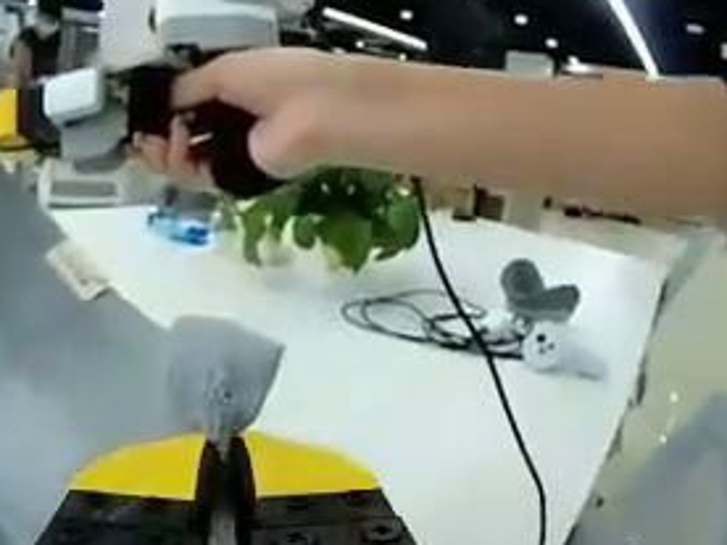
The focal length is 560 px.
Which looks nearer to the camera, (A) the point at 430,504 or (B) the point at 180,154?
(B) the point at 180,154

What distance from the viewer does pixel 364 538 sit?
3.12 inches

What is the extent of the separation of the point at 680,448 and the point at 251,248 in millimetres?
763

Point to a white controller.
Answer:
(543, 327)

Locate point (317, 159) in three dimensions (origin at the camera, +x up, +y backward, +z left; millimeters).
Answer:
(52, -255, 21)

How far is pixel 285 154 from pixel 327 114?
0.027m

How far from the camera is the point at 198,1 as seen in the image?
10.01 inches

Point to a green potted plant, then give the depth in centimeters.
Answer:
(327, 222), 91.2 centimeters

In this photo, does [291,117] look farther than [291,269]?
No

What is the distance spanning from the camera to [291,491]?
3.63 inches

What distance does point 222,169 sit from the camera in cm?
27.2

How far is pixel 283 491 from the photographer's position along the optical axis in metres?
0.092

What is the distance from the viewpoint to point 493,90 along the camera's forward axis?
24.0cm

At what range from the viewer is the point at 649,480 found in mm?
413

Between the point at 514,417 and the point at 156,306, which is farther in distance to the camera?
the point at 156,306

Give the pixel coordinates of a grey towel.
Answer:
(17, 346)

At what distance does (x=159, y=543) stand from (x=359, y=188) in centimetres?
85.2

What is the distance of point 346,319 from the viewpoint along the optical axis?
0.869m

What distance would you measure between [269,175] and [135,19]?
12.540ft

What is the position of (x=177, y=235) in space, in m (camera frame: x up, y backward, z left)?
(0.073, -1.126, 0.389)
